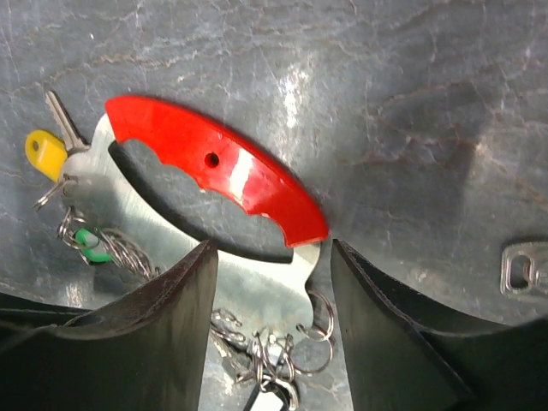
camera-nearest of the surface at <341, 247> and the surface at <77, 51> = The surface at <341, 247>
camera-nearest of the surface at <3, 105> and the surface at <461, 265> = The surface at <461, 265>
depth reading for the surface at <321, 267> = 16.8 centimeters
depth at the surface at <139, 132> = 17.1 centimeters
depth of the surface at <384, 252> = 15.3 centimeters
